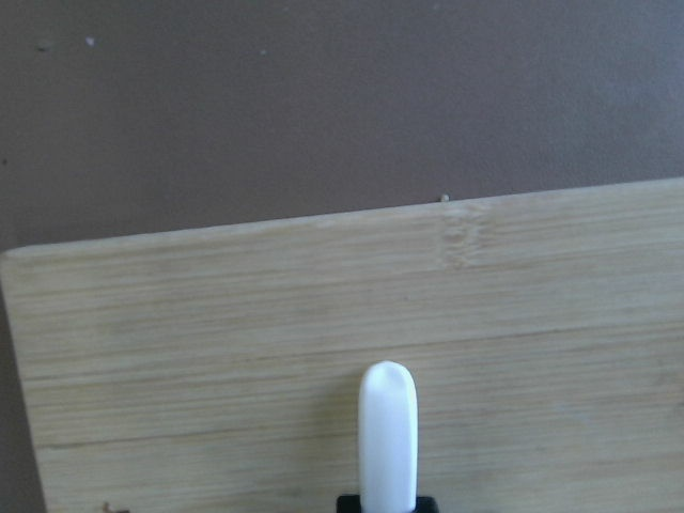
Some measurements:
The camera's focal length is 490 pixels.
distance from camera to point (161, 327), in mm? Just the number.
153

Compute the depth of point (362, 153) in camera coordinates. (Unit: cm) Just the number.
16

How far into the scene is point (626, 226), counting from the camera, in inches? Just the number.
6

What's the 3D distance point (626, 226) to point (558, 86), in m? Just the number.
0.05

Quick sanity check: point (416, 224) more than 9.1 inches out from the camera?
no

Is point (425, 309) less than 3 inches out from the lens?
no

